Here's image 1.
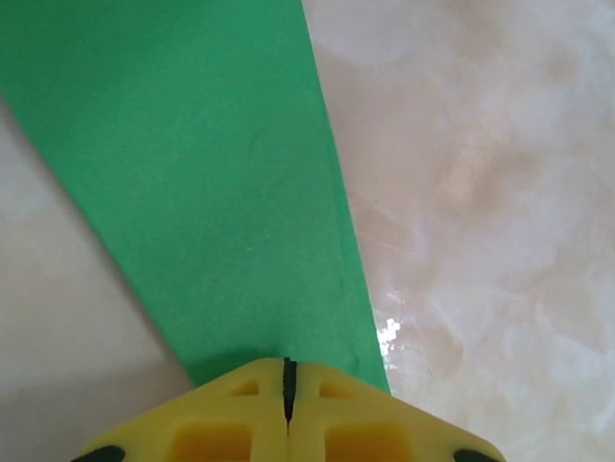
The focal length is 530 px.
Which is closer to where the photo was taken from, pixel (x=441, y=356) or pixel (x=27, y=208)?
Pixel (x=27, y=208).
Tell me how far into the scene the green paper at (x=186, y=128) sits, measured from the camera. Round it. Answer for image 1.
Approx. 0.10 m.
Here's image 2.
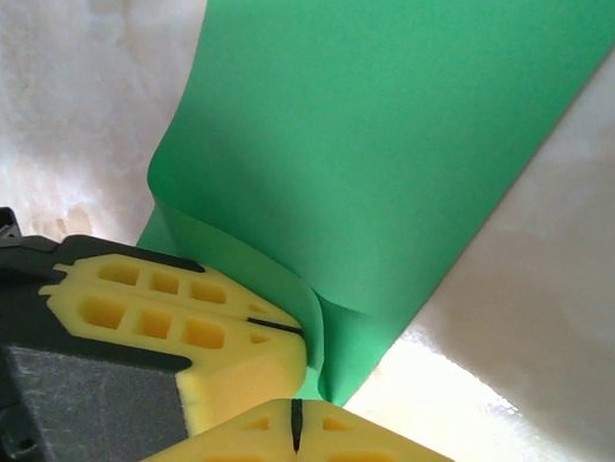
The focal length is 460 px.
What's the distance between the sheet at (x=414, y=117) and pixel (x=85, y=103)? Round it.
Approx. 0.15 m.
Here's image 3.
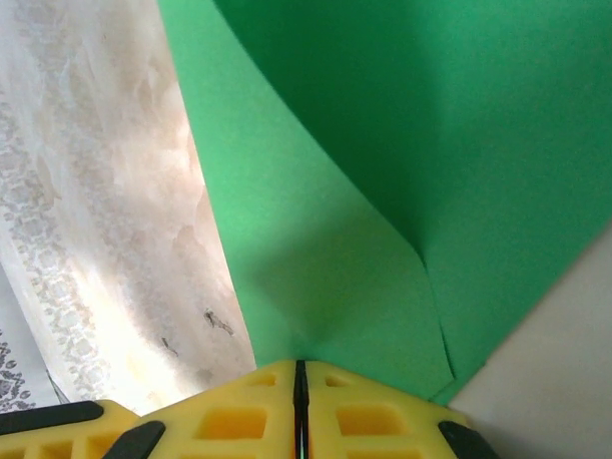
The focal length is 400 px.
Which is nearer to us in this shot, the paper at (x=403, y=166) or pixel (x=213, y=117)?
The paper at (x=403, y=166).
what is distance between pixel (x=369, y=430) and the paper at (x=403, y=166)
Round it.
Approx. 0.05 m.
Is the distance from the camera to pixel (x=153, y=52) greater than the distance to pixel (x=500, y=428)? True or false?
True.
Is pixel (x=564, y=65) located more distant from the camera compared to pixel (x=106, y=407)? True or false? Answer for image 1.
True.
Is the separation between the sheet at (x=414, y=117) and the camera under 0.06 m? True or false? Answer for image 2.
False.
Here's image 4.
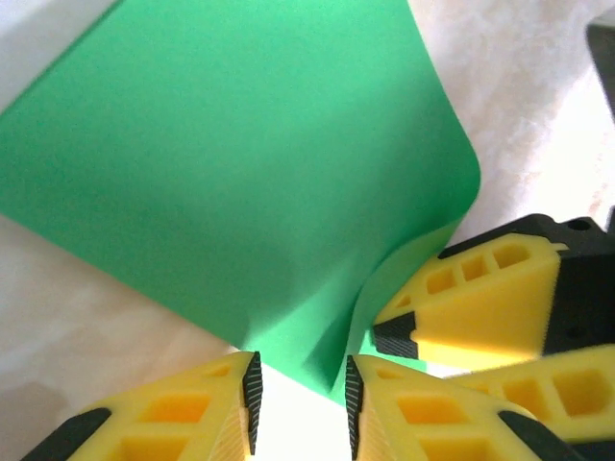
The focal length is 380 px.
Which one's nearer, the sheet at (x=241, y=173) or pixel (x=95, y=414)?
Pixel (x=95, y=414).
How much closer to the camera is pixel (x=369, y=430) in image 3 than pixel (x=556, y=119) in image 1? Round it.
0.06 m.
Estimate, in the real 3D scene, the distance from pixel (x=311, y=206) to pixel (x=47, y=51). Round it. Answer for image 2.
Approx. 0.16 m.
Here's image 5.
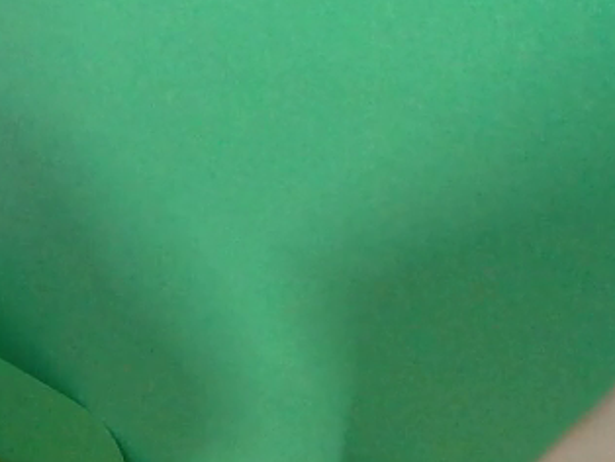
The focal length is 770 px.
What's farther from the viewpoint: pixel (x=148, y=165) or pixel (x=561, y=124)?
Pixel (x=148, y=165).
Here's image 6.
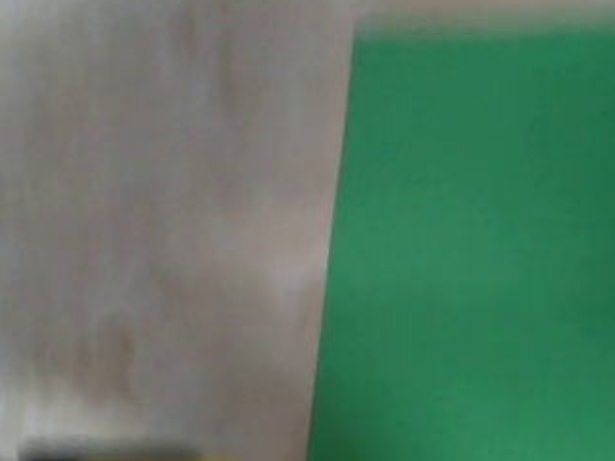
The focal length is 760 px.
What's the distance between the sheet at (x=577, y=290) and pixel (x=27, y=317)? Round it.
Approx. 0.23 m.
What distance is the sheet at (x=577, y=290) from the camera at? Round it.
Approx. 0.13 m.
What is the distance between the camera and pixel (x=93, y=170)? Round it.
Approx. 0.26 m.
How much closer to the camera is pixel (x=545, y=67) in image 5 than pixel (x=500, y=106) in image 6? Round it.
0.07 m.
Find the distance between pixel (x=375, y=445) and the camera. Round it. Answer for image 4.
Approx. 0.06 m.
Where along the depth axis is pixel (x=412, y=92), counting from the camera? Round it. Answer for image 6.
Approx. 0.16 m.
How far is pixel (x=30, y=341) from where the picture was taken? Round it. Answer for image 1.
Approx. 0.08 m.
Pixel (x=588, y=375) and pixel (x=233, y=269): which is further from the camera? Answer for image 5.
Pixel (x=233, y=269).
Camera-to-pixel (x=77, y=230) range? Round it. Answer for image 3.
Approx. 0.21 m.
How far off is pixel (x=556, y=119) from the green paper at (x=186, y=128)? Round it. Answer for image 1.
Approx. 0.09 m.
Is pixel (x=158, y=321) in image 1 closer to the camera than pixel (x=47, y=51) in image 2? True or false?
True.
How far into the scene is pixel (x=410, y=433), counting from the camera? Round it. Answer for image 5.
Approx. 0.09 m.
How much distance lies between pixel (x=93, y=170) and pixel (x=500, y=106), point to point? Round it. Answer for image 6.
Approx. 0.16 m.
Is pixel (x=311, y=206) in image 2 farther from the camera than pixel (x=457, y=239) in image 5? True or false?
True.
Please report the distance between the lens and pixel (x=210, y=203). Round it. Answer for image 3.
Approx. 0.10 m.
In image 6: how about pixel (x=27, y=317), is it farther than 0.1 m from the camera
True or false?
True.
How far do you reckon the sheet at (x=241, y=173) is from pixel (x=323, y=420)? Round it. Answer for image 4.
Approx. 0.10 m.
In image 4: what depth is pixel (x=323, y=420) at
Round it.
Approx. 0.13 m.
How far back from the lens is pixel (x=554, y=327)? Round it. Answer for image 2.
Approx. 0.09 m.
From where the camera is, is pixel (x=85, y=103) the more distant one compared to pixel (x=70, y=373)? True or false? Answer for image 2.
True.
